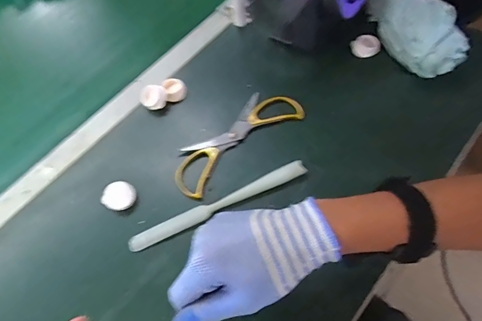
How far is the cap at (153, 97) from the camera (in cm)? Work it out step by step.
Edge pixels: (139, 97), (167, 97)
Physical span across the view ≈ 4.1 cm
Span in the image = 167 − 139 = 28 px
Focal length ≈ 350 px
Distance from the camera = focal length × physical span / span in the image = 350 × 4.1 / 28 = 51.2 cm
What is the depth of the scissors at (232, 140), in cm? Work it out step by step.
Edge pixels: (177, 186), (289, 97)
Physical span across the view ≈ 20.2 cm
Span in the image = √((289 − 177)² + (186 − 97)²) = 143 px
Distance from the camera = focal length × physical span / span in the image = 350 × 20.2 / 143 = 49.4 cm
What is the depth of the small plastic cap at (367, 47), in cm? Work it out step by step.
Edge pixels: (349, 46), (380, 46)
Physical span across the view ≈ 5.0 cm
Span in the image = 380 − 349 = 31 px
Distance from the camera = focal length × physical span / span in the image = 350 × 5.0 / 31 = 56.5 cm
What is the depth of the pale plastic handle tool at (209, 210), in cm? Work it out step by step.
Edge pixels: (129, 247), (303, 166)
Physical span across the view ≈ 24.6 cm
Span in the image = √((303 − 129)² + (247 − 166)²) = 192 px
Distance from the camera = focal length × physical span / span in the image = 350 × 24.6 / 192 = 44.8 cm
